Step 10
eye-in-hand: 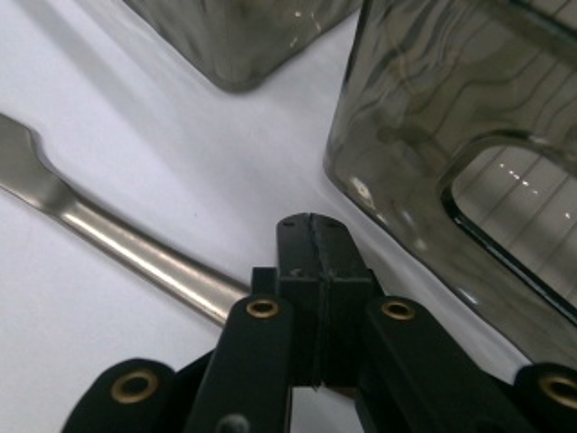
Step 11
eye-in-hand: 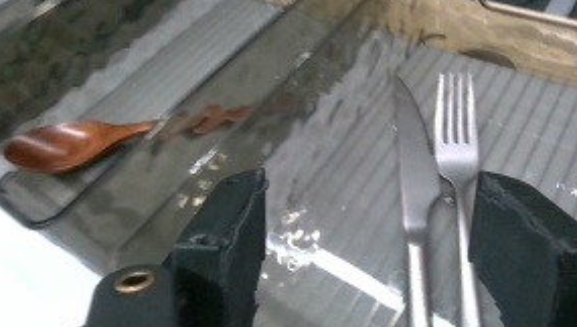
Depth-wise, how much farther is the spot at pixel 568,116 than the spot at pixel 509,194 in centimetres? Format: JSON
{"result_cm": 15.9}
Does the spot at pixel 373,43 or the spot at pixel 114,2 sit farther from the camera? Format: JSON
{"result": "spot at pixel 114,2"}
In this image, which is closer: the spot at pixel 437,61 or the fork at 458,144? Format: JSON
{"result": "fork at 458,144"}
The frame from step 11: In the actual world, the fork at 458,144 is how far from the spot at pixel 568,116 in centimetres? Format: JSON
{"result_cm": 6.9}
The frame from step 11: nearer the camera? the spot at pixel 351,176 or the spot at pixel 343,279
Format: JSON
{"result": "spot at pixel 343,279"}
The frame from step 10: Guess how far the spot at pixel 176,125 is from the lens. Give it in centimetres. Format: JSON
{"result_cm": 12.9}
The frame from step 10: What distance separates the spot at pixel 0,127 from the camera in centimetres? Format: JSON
{"result_cm": 12.2}
